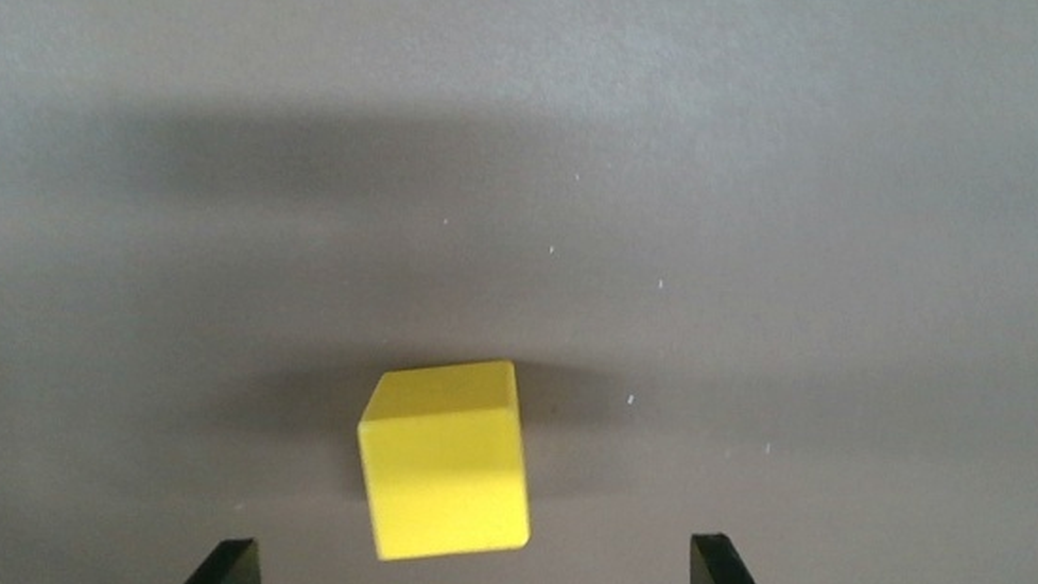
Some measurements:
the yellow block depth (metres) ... 0.225
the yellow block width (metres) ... 0.049
